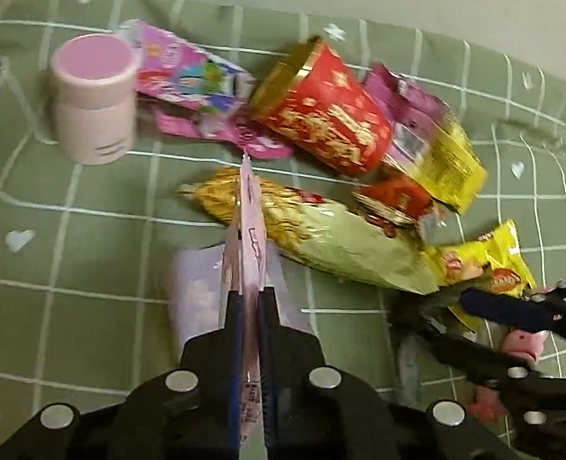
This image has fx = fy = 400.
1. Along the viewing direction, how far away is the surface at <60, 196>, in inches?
About 7.9 in
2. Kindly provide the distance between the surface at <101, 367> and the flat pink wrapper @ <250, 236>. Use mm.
About 102 mm
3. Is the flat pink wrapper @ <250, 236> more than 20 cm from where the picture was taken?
Nope
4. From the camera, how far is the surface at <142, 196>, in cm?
About 22.1 cm
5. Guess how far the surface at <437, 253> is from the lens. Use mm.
About 263 mm
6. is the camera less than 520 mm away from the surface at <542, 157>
Yep
